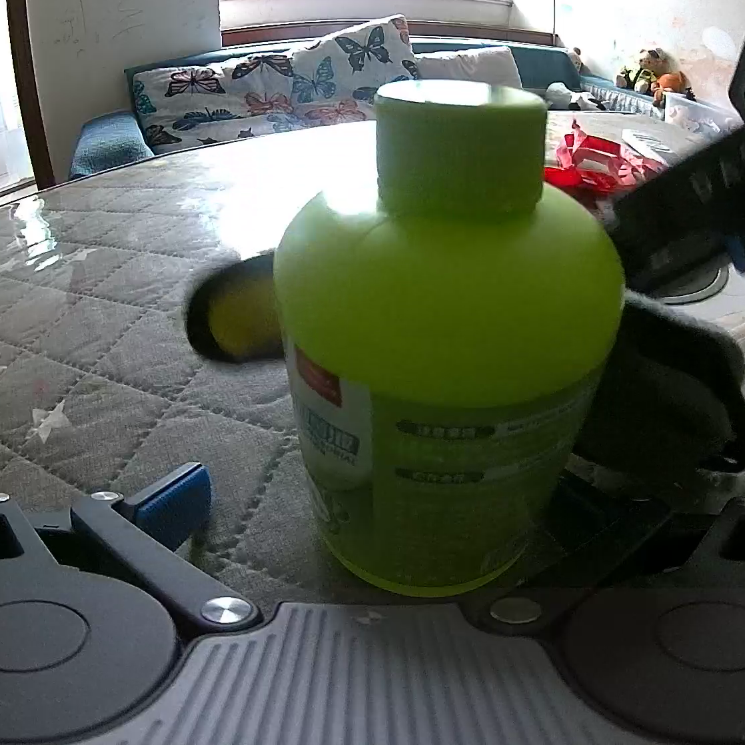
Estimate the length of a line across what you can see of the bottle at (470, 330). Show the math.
Real size ~ 6.2 cm
Opposite edges: (286, 359), (621, 308)
Apparent size = sqrt((621 - 286)**2 + (359 - 308)**2) = 339 px
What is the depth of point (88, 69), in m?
1.402
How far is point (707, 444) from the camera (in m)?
0.112
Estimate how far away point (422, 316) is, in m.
0.073
